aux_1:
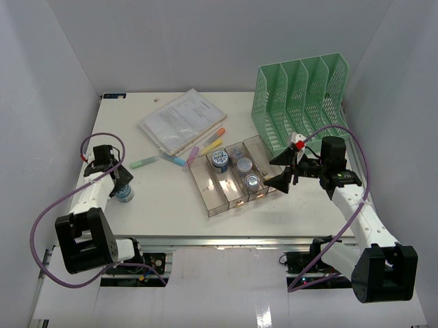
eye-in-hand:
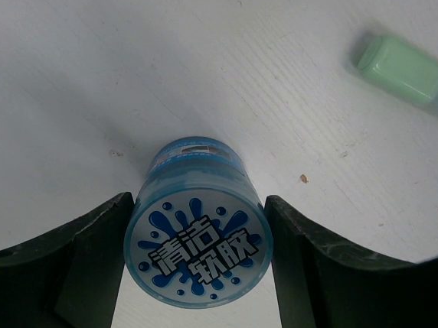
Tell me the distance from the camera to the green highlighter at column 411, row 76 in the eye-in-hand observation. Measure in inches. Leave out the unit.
6.4
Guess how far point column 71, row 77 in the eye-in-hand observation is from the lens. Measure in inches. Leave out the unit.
6.4
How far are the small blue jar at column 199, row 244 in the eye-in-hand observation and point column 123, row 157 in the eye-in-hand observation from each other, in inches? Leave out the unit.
3.4
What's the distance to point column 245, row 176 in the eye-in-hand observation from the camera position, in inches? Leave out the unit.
6.2
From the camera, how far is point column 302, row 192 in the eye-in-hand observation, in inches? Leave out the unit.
7.9
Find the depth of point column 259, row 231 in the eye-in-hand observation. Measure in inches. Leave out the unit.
4.7
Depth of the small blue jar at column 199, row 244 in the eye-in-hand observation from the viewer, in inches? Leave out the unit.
4.7
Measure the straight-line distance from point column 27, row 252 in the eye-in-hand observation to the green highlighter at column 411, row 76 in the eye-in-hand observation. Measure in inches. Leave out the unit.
7.4
